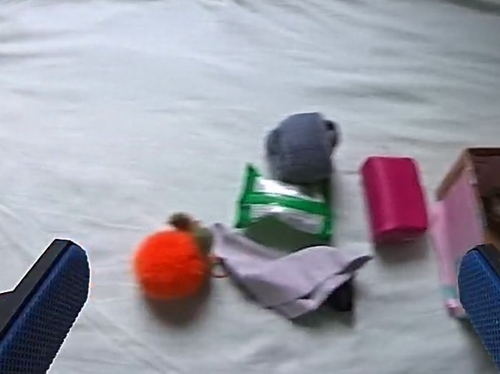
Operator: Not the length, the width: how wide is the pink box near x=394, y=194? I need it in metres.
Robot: Best guess: 0.072 m.
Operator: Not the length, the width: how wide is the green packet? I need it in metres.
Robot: Best guess: 0.076 m.
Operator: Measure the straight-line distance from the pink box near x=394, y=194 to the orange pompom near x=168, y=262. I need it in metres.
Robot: Roughly 0.277 m in a straight line.
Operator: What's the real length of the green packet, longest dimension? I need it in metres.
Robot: That's around 0.114 m.
